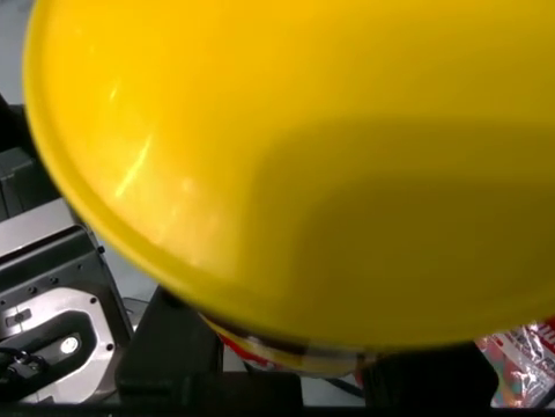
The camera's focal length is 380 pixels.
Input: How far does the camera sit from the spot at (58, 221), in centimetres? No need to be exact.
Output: About 45 centimetres.
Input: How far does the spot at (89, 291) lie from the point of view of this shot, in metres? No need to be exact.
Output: About 0.45 metres.
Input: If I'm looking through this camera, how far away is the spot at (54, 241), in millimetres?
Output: About 445 millimetres.
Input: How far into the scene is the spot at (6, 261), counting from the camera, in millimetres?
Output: About 426 millimetres.
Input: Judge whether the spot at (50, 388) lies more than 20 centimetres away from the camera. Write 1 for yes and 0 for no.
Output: 1
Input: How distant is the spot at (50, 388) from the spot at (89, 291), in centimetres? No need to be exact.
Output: About 11 centimetres.
